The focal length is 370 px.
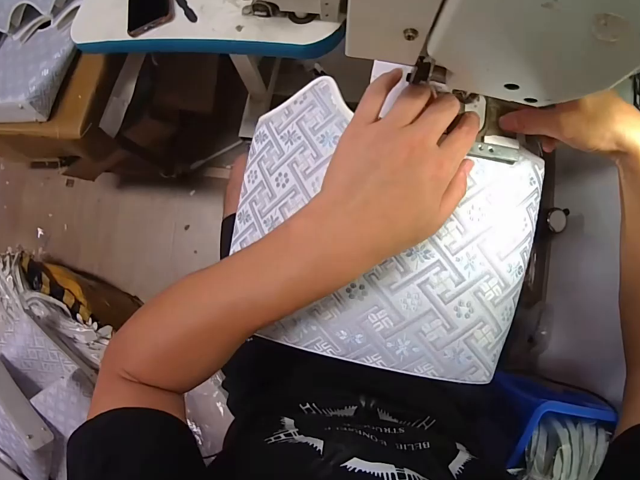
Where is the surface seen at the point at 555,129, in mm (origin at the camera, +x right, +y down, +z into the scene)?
(189, -89, 249)

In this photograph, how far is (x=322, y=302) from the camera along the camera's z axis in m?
0.328

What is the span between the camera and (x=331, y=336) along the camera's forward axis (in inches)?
13.01

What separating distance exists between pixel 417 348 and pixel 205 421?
1.019 m

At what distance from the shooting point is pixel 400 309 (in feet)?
1.018

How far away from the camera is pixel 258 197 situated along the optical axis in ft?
1.217

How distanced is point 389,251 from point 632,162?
0.209m

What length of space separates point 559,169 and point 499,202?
94.7 cm

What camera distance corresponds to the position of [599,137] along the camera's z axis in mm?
222

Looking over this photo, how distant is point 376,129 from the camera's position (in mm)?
255

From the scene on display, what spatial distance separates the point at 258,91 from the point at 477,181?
2.769 feet

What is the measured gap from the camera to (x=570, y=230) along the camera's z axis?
91.6 cm

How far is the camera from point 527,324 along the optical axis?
3.189 ft

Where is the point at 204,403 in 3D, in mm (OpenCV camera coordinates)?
(-380, 511, 1057)

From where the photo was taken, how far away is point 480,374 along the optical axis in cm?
29.9

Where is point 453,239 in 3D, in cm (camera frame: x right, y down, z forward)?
(11.4, 0.1, 30.4)
